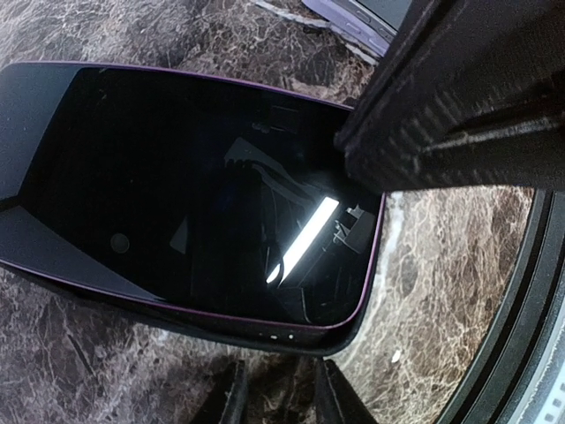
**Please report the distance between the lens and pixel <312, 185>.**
About 3.5 inches from the camera.

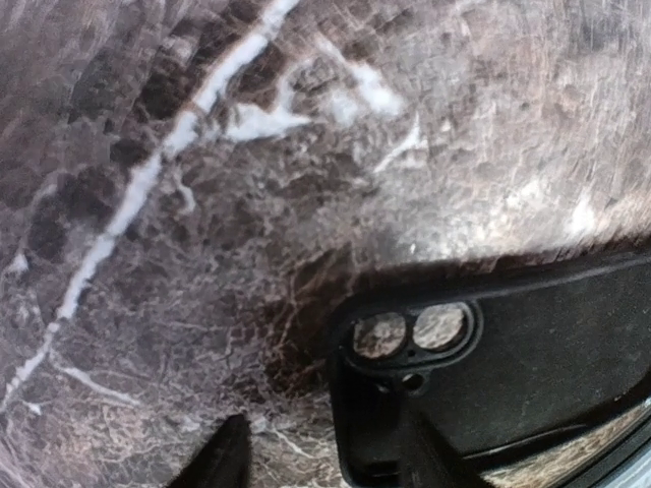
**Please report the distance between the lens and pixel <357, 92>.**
About 3.1 inches from the camera.

